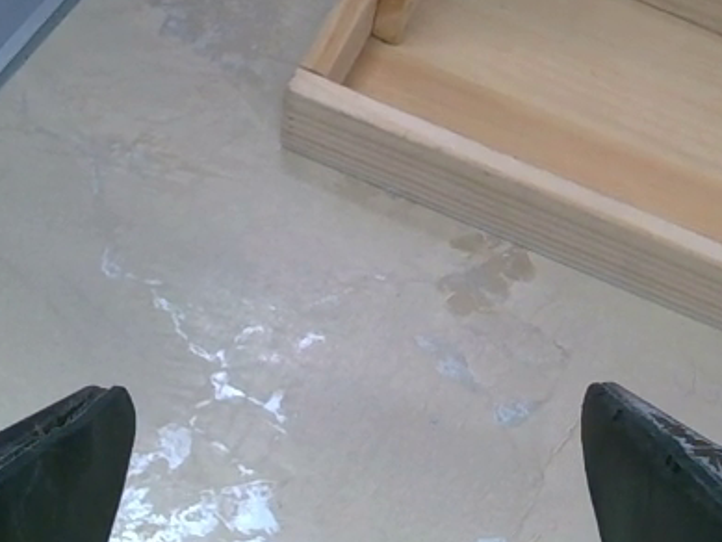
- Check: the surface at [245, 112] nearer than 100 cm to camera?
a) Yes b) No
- a) Yes
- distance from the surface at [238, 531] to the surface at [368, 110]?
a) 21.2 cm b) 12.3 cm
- a) 21.2 cm
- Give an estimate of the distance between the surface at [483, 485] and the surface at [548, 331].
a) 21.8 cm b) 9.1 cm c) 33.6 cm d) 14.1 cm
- b) 9.1 cm
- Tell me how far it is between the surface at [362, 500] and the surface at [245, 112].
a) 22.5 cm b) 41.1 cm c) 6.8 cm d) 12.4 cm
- a) 22.5 cm
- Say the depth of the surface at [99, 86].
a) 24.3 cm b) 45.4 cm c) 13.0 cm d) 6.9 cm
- b) 45.4 cm
